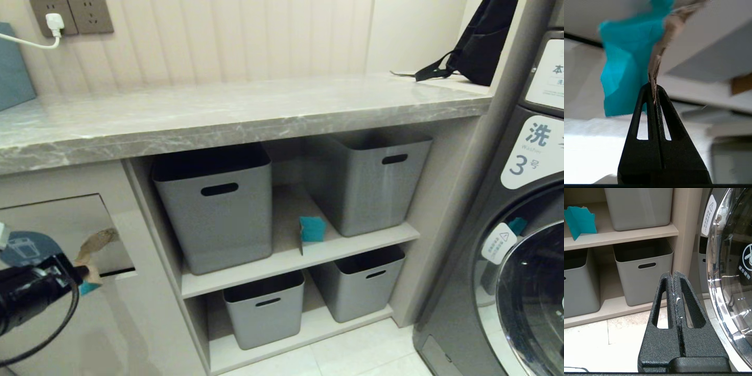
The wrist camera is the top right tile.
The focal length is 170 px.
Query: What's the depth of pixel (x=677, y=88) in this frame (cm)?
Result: 46.9cm.
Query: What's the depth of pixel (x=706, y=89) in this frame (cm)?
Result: 53.7cm.
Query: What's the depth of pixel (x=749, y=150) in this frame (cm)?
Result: 86.9cm.
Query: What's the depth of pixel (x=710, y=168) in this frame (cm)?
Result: 103.7cm.
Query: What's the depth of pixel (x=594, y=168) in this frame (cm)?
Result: 69.5cm.
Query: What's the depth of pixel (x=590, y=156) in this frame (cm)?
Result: 69.4cm.
